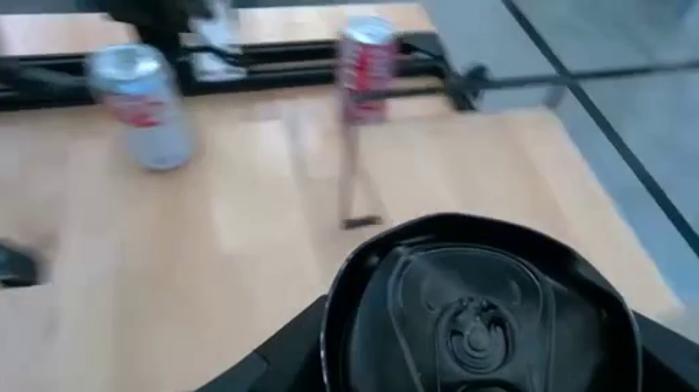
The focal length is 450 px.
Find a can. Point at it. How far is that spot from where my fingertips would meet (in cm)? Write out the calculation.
Where the fingertips would meet: at (456, 323), depth ≈ 10.9 cm
Can: at (132, 80), depth ≈ 40.4 cm
Ahead = object depth − fingertip depth = 40.4 − 10.9 = 29.5 cm
Right of the fingertips ≈ -26.7 cm
Down from the fingertips ≈ -17.1 cm
Straight-line distance = √(ahead² + right² + down²) = √(29.5² + (-26.7)² + (-17.1)²) = 43.3 cm
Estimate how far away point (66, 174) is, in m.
0.477
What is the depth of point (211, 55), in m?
0.559
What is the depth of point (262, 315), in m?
0.426
